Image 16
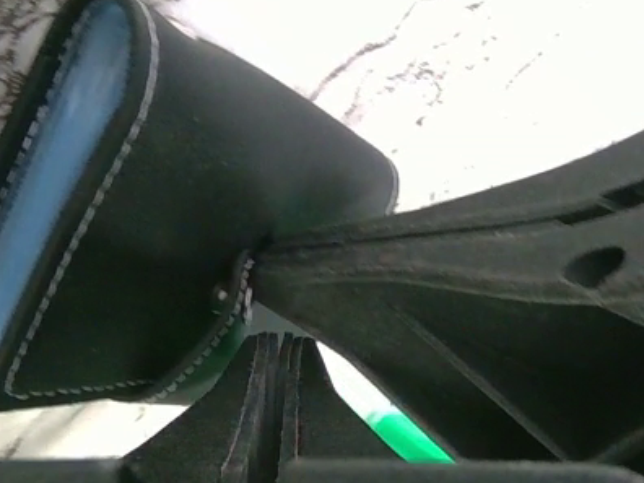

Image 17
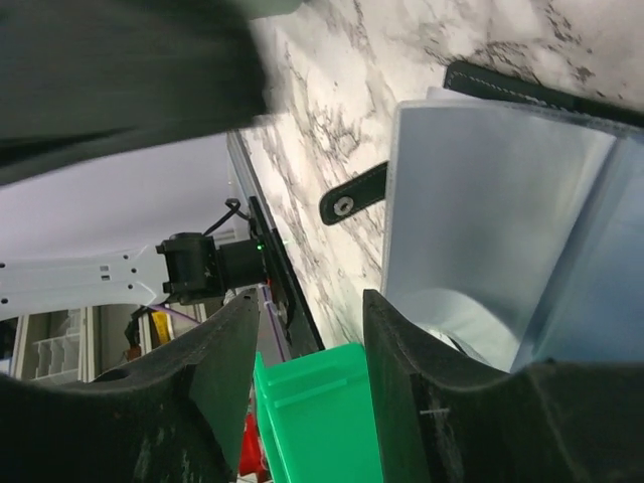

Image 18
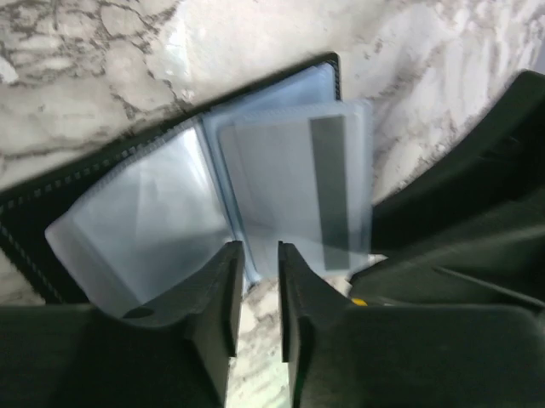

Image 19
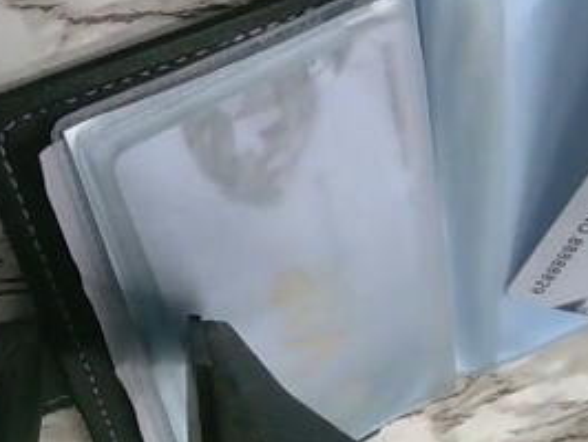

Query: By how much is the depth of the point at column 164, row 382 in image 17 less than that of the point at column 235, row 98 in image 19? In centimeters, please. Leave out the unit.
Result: 7.0
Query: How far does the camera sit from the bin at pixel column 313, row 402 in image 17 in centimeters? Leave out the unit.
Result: 24.7
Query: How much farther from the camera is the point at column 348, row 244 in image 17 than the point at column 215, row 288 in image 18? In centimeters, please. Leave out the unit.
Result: 19.3
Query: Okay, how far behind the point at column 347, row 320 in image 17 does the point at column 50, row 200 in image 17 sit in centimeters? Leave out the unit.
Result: 36.5
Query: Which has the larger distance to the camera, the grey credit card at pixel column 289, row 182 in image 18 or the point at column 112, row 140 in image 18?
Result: grey credit card at pixel column 289, row 182 in image 18
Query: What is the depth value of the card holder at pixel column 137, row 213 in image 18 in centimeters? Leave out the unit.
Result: 11.6
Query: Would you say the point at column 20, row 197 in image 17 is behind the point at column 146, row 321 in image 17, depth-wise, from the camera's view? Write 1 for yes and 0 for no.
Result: 0
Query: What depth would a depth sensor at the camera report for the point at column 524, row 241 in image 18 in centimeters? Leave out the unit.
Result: 12.9
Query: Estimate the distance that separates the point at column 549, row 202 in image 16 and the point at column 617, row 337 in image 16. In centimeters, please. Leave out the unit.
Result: 2.6
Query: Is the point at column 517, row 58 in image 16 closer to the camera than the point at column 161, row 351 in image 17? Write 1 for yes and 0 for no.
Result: 0
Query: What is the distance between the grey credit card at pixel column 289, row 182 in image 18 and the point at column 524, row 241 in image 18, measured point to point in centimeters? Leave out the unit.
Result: 9.5
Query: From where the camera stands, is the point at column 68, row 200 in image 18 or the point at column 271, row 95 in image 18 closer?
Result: point at column 68, row 200 in image 18
